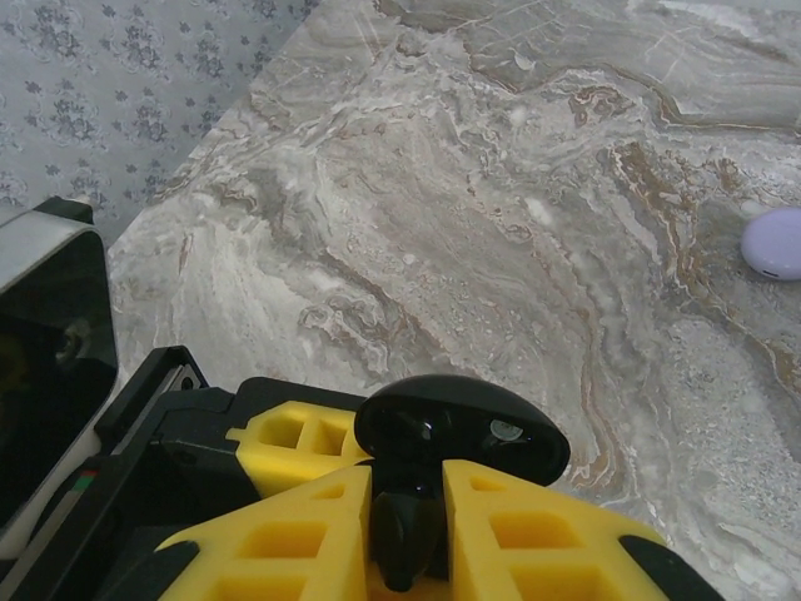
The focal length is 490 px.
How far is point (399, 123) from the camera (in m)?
0.502
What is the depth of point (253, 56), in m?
0.681
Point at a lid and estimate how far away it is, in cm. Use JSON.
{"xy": [463, 430], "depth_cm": 10.8}
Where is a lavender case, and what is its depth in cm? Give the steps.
Position in the image: (776, 242)
Edges: (770, 210), (770, 277)
Size in pixels = 277 − 210 = 67 px
Actual size ≈ 4.5 cm
Distance = focal length × actual size / size in pixels = 490 × 4.5 / 67 = 32.9 cm
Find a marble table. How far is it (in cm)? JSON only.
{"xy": [501, 188], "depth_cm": 42.4}
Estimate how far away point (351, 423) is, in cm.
12.4
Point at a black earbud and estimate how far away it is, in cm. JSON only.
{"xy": [407, 540], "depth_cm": 8.3}
